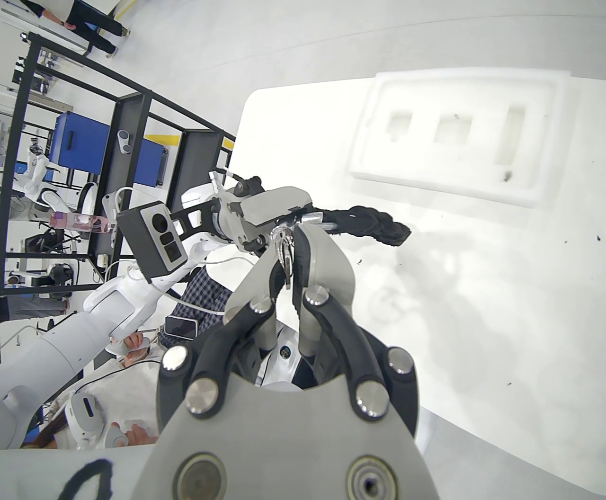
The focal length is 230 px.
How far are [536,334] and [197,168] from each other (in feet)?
4.317

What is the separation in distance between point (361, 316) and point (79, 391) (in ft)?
2.992

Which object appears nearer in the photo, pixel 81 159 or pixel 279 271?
pixel 279 271

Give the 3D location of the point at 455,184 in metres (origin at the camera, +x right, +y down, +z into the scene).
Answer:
(0.256, -0.089, 0.354)

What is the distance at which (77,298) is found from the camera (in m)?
3.593

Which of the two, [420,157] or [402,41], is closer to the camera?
[420,157]

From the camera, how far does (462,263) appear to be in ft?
1.219

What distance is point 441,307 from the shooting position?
383 millimetres

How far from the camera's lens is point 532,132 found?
0.305 meters

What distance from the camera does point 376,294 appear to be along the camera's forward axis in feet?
1.463

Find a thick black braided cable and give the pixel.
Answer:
(374, 226)

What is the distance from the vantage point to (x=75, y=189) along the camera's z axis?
2942mm

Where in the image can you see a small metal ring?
(284, 248)

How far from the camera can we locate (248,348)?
79mm

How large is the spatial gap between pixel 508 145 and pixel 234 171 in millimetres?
640

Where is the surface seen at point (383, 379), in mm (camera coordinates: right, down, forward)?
(24, 39, 60)

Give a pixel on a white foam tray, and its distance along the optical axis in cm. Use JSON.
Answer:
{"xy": [469, 76], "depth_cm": 34.7}

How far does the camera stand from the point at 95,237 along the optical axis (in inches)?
40.62

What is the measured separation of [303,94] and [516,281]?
1.938 ft

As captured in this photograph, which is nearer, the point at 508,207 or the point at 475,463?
the point at 508,207
